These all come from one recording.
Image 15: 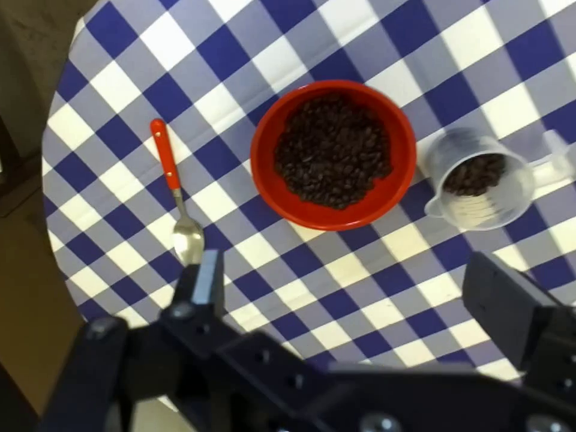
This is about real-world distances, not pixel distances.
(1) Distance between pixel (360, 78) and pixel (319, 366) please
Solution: ~42.3 centimetres.
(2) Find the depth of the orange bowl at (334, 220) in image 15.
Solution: ~47.9 centimetres.
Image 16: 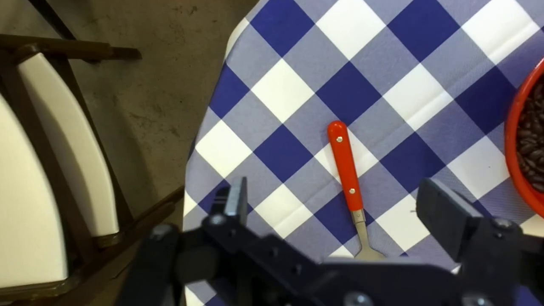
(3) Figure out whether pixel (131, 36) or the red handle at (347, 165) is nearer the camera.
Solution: The red handle at (347, 165).
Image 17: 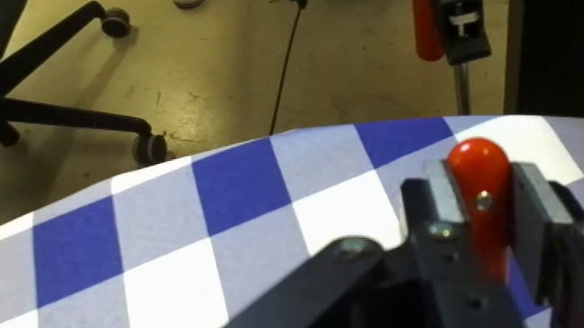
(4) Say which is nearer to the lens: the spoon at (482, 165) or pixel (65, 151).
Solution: The spoon at (482, 165).
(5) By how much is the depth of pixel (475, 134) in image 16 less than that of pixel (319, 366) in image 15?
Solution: 39.3 centimetres.
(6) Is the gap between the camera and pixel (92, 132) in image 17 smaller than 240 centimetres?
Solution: Yes.
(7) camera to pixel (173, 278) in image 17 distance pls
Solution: ~27.4 centimetres.
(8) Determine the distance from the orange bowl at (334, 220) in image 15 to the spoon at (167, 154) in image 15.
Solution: ~20.4 centimetres.
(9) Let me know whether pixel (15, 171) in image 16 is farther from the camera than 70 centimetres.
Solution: No.
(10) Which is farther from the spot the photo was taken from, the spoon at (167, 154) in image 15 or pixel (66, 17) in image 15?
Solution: Pixel (66, 17) in image 15.
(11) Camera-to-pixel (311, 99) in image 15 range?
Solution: ~44.8 centimetres.
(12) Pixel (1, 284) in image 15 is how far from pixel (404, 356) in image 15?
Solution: ~96.0 centimetres.
